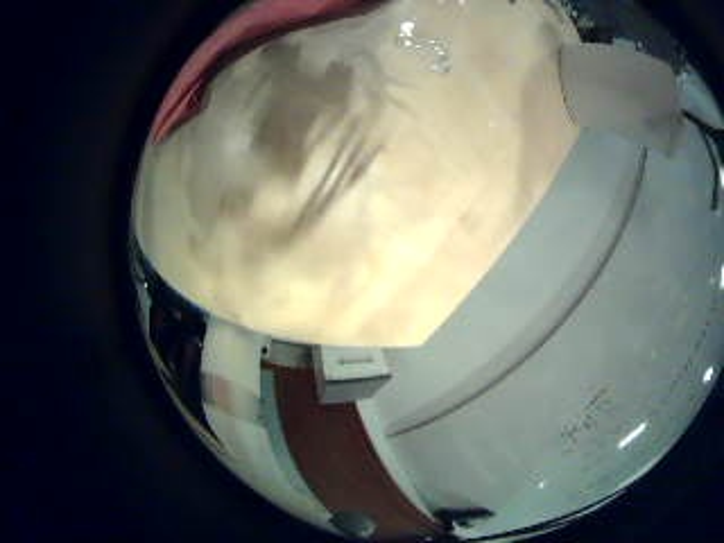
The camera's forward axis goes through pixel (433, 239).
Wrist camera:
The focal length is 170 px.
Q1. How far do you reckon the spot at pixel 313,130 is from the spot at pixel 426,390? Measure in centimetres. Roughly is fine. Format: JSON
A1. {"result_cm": 109}

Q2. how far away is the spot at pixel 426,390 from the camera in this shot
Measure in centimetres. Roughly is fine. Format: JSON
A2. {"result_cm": 72}

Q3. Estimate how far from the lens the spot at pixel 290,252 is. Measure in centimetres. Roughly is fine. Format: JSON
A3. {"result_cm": 12}

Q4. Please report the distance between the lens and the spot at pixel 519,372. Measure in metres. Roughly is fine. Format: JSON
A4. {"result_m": 0.51}

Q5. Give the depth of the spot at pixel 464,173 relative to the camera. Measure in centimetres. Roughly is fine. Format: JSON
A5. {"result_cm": 17}

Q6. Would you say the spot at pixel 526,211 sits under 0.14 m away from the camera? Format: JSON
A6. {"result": false}

